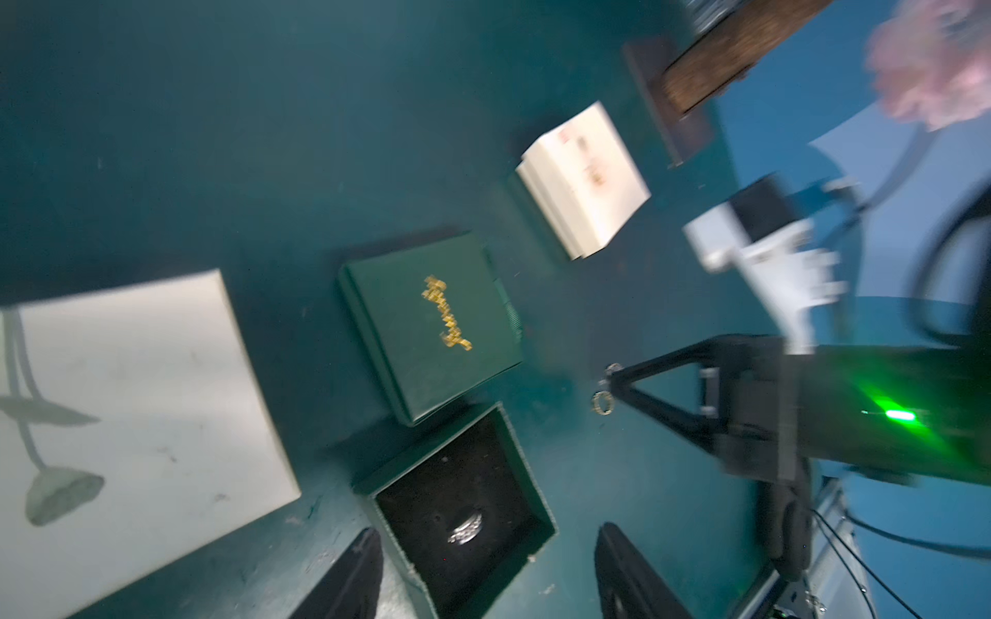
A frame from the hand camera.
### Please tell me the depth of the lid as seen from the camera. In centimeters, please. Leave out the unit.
18.2

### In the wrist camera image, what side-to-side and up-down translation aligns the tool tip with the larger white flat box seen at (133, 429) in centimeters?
left by 11.3; up by 1.2

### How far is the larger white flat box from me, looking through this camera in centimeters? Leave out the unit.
10.9

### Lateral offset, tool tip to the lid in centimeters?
left by 3.2

